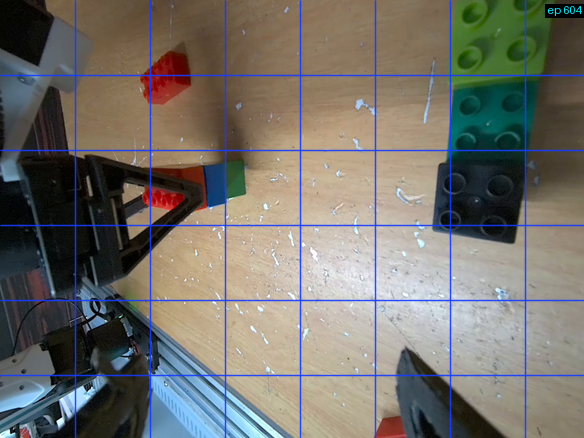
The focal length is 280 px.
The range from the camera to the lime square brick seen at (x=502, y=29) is 114 millimeters.
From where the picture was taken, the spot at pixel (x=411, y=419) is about 91 millimeters away.
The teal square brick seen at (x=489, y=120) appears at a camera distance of 137 millimeters.
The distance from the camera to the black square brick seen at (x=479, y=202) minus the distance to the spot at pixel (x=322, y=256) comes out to -101 millimeters.
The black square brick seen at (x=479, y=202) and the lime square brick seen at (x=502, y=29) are 64 millimeters apart.
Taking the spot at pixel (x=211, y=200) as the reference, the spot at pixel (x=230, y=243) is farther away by 72 millimeters.
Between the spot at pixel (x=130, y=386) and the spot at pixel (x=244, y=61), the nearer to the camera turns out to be the spot at pixel (x=130, y=386).
